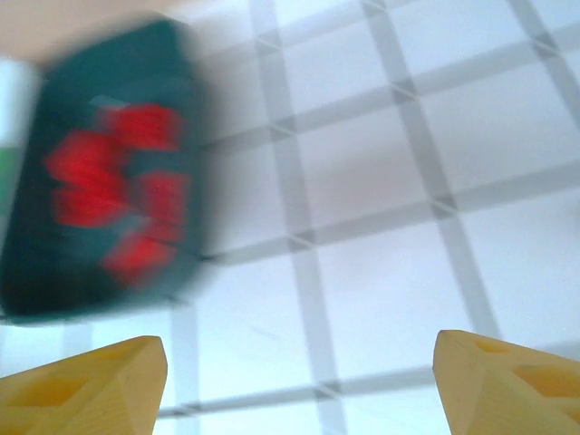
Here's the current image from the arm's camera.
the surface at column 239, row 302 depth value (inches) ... 10.3
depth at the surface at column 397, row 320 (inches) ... 8.9
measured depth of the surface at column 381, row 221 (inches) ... 9.8
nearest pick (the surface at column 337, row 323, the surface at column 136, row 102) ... surface at column 337, row 323
